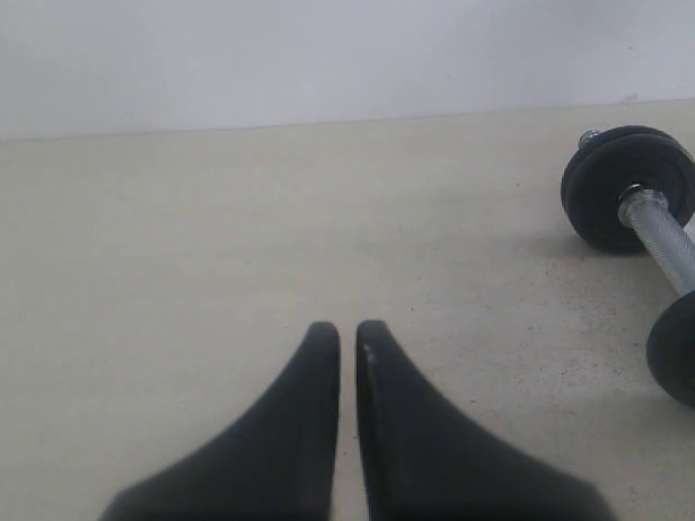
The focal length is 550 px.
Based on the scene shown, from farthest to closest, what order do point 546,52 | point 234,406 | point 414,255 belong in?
point 546,52 > point 414,255 > point 234,406

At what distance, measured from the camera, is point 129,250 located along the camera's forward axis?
1.526 feet

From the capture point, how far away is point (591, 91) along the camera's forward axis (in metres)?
0.631

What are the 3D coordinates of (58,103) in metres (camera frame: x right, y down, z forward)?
(-0.332, -0.181, 0.636)

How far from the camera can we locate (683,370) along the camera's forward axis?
27.9 cm

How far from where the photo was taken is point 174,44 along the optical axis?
60.0 cm

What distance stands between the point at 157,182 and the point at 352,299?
0.898ft

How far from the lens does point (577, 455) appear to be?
29.3 centimetres

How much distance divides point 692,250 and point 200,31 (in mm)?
508

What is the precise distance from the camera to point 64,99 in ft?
2.077

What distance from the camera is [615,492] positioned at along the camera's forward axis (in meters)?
0.276

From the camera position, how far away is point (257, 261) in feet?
1.457

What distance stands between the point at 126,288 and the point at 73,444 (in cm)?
13.6

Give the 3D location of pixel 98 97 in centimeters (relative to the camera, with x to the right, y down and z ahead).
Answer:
(-28.4, -18.7, 63.3)

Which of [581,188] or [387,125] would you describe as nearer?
[581,188]

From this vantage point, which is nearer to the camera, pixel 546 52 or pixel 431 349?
pixel 431 349

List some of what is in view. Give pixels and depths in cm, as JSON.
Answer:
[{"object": "bar", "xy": [667, 241], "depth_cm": 33.9}]

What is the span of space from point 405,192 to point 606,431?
27.8cm
